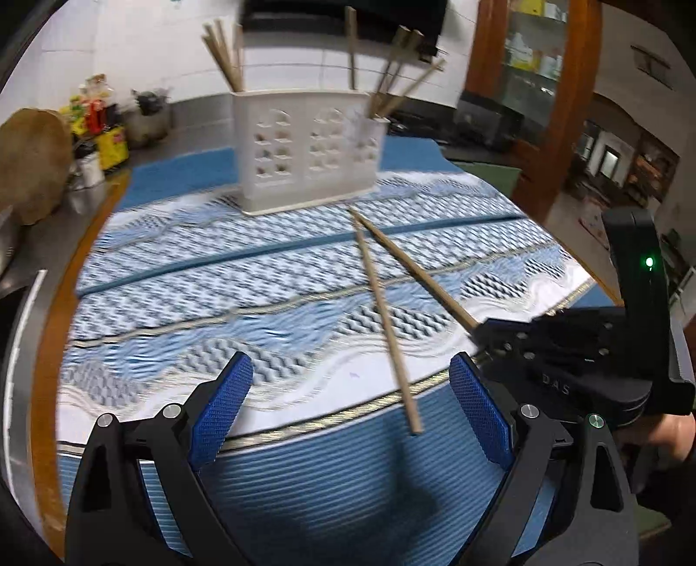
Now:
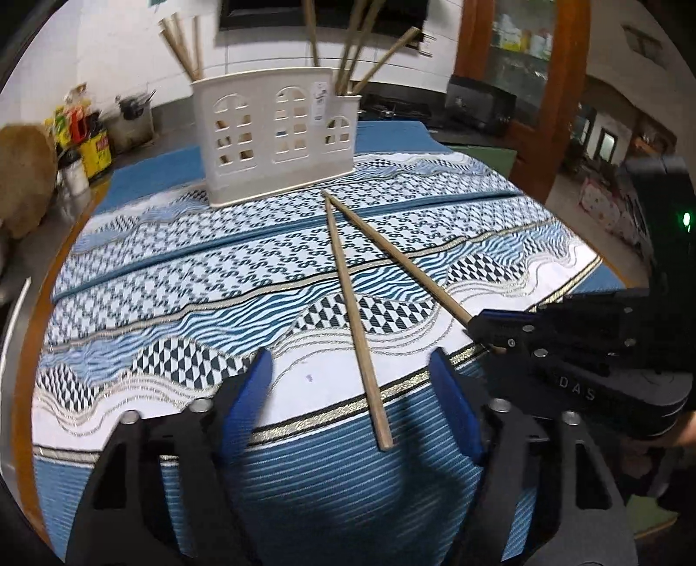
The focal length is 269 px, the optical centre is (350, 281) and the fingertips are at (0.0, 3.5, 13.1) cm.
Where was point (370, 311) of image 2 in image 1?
[399, 320]
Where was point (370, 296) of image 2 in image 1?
[398, 307]
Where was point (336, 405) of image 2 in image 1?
[376, 398]
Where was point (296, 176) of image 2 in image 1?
[325, 191]
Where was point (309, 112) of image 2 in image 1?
[344, 134]
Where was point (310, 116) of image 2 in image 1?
[344, 137]
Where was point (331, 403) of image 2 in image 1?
[372, 397]
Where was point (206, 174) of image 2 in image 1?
[240, 182]
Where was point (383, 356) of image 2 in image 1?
[411, 358]
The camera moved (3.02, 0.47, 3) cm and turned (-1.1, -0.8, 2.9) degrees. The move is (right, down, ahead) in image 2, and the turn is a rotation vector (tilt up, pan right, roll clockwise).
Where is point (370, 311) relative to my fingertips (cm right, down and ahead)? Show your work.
Same point in image 1: (399, 320)
Lens distortion: small
With the camera's turn undone = (399, 320) rotated by (1.1, 0.8, -2.9) degrees = (405, 312)
Shift in x = 405 - 370 = 35 px
Pixels from centre = 405 - 350 = 55 px
Depth = (focal length × move right - pixels from centre × move ahead) / shift = (269 × 3.02 - 55 × 3) / 35 = (812.38 - 165) / 35 = 647.38 / 35 = 18.5 cm
Right of the camera = (x - centre x) × depth / focal length = (370 - 350) × 18.5 / 269 = 1.4 cm
Down from the camera = (y - centre y) × depth / focal length = (311 - 281) × 18.5 / 269 = 2.1 cm
From the fingertips = (right, down, depth) - fingertips = (1.4, 2.1, 18.5) - (0.0, 3.5, 13.1) = (1.4, -1.4, 5.4) cm
Is that point where the fingertips would close? no
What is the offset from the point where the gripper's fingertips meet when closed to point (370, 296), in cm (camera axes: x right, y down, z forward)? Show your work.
Same point in image 1: (398, 307)
Lens distortion: small
With the camera's turn undone = (398, 307) rotated by (1.1, 0.8, -2.9) degrees = (403, 299)
Shift in x = 403 - 370 = 33 px
Pixels from centre = 403 - 350 = 53 px
Depth = (focal length × move right - pixels from centre × move ahead) / shift = (269 × 3.02 - 53 × 3) / 33 = (812.38 - 159) / 33 = 653.38 / 33 = 19.8 cm
Right of the camera = (x - centre x) × depth / focal length = (370 - 350) × 19.8 / 269 = 1.5 cm
Down from the camera = (y - centre y) × depth / focal length = (296 - 281) × 19.8 / 269 = 1.1 cm
From the fingertips = (right, down, depth) - fingertips = (1.5, 1.1, 19.8) - (0.0, 3.5, 13.1) = (1.5, -2.4, 6.7) cm
Is that point where the fingertips would close? no
